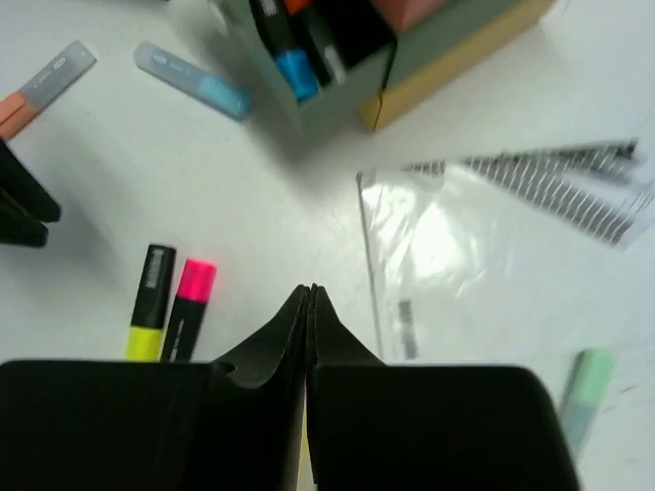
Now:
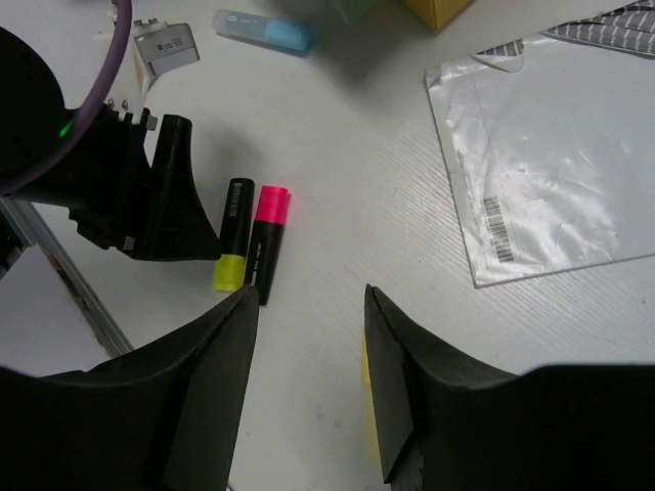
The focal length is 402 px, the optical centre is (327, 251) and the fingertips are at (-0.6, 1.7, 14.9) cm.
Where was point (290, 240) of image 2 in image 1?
[212, 319]
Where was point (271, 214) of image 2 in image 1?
[196, 290]
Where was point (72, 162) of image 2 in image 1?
out of view
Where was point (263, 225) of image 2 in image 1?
[186, 301]
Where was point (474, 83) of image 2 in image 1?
[401, 194]
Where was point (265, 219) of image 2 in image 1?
[189, 295]
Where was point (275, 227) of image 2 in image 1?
[199, 304]
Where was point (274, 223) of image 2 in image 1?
[198, 300]
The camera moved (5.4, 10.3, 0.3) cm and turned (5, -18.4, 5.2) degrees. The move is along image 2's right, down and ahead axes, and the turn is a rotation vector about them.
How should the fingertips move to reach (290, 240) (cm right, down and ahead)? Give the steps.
Same point in image 1: (212, 319)
Lens distortion: small
Without the rotation = (212, 319) rotated by (-5, 18.4, -5.2) degrees = (351, 357)
Disparity in y = 357 - 240 = 117 px
Pixels from centre = 357 - 251 = 106 px
Depth = (focal length · move down - pixels from centre · move ahead) / disparity = (402 · 10.3 - 106 · 0.3) / 117 = (4140.6 - 31.8) / 117 = 4108.8 / 117 = 35.1 cm
Right of the camera = (x - centre x) · depth / focal length = (290 - 327) · 35.1 / 402 = -3.2 cm
Down from the camera = (y - centre y) · depth / focal length = (240 - 251) · 35.1 / 402 = -1.0 cm
From the fingertips = (right, down, depth) - fingertips = (-3.2, -1.0, 35.1) - (-0.6, 1.7, 14.9) = (-2.6, -2.7, 20.2) cm
Between the fingers? no
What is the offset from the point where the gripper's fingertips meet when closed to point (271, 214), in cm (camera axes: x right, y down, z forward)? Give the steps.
Same point in image 1: (196, 290)
Lens distortion: small
Without the rotation = (196, 290) rotated by (-5, 18.4, -5.2) degrees = (334, 329)
Disparity in y = 329 - 214 = 115 px
Pixels from centre = 329 - 251 = 78 px
Depth = (focal length · move down - pixels from centre · move ahead) / disparity = (402 · 10.3 - 78 · 0.3) / 115 = (4140.6 - 23.4) / 115 = 4117.2 / 115 = 35.8 cm
Right of the camera = (x - centre x) · depth / focal length = (271 - 327) · 35.8 / 402 = -5.0 cm
Down from the camera = (y - centre y) · depth / focal length = (214 - 251) · 35.8 / 402 = -3.3 cm
From the fingertips = (right, down, depth) - fingertips = (-5.0, -3.3, 35.8) - (-0.6, 1.7, 14.9) = (-4.4, -5.0, 20.9) cm
Between the fingers? no
